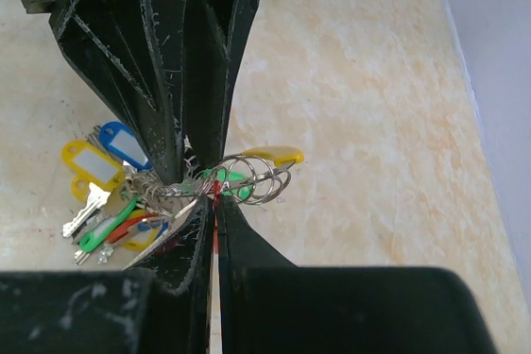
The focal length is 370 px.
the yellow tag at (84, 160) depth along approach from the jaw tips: 8.6 cm
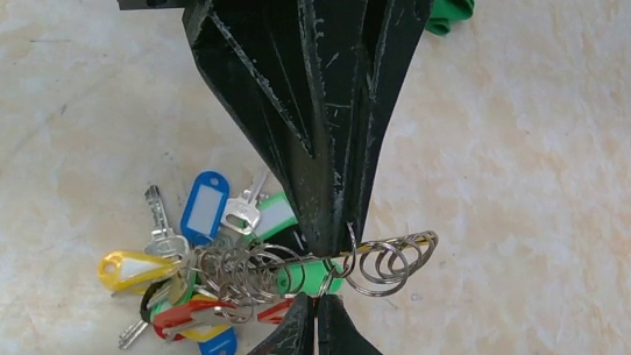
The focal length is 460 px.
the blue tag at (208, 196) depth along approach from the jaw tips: 12.0 cm
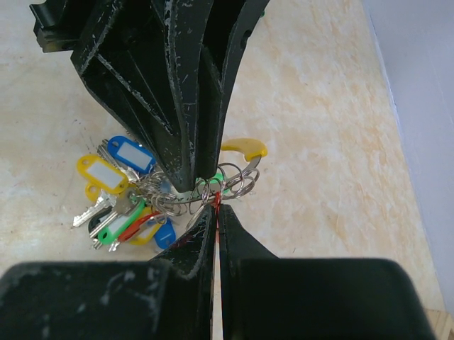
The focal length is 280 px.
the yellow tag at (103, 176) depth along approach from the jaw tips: 7.6 cm
